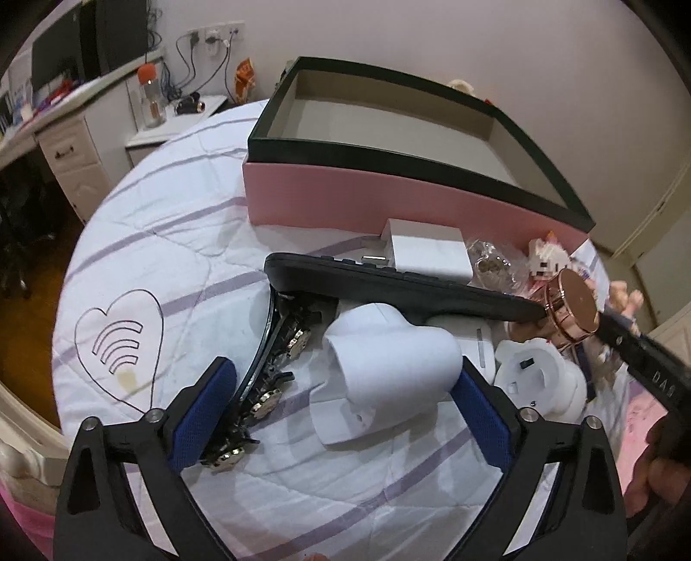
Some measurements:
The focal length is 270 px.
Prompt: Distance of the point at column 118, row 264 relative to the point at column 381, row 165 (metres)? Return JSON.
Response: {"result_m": 0.163}

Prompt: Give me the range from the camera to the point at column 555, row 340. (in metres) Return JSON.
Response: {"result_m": 0.114}

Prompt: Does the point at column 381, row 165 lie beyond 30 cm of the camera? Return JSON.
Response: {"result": false}

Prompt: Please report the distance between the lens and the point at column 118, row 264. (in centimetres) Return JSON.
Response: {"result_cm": 12.0}

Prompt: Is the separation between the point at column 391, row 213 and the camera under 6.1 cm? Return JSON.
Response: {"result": false}

